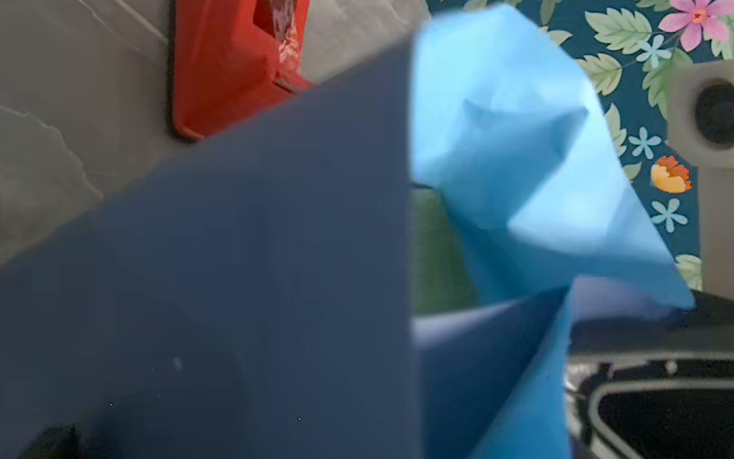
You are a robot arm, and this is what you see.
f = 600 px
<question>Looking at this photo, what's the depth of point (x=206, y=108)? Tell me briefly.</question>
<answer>The camera sees point (x=206, y=108) at a depth of 296mm.</answer>
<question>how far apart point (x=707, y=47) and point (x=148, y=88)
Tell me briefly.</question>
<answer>From point (x=707, y=47) to point (x=148, y=88) it is 595mm.</answer>
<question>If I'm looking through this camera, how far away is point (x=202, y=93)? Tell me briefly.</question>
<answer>Judging by eye, point (x=202, y=93) is 297mm from the camera.</answer>
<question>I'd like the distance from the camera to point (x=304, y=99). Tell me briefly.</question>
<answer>In this image, the depth of point (x=304, y=99) is roughly 86mm.</answer>
